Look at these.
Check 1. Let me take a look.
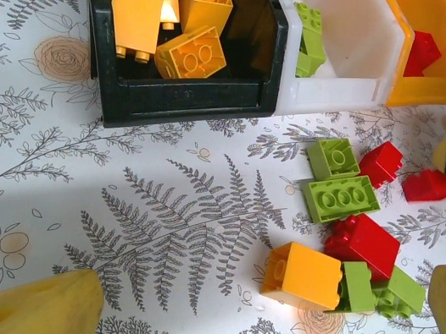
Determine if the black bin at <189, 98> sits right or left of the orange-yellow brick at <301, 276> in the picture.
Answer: left
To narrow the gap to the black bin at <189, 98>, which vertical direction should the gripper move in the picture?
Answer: up
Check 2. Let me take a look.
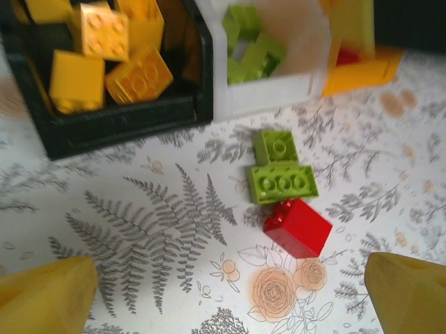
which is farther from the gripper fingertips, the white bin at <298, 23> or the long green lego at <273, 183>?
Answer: white bin
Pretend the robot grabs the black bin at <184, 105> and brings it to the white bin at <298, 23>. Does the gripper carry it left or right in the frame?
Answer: right
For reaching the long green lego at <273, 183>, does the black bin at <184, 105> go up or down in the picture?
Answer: down
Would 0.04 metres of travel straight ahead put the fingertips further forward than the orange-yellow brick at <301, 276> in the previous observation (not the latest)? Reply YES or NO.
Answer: NO
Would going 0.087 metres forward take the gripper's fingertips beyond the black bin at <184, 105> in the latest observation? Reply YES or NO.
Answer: NO
